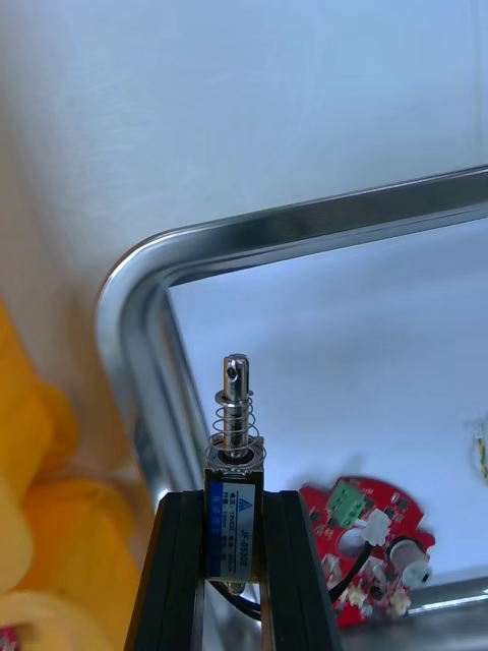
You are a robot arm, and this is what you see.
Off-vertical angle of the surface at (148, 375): 15°
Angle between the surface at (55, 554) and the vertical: 13°
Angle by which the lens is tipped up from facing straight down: 20°
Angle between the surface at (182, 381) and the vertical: 54°
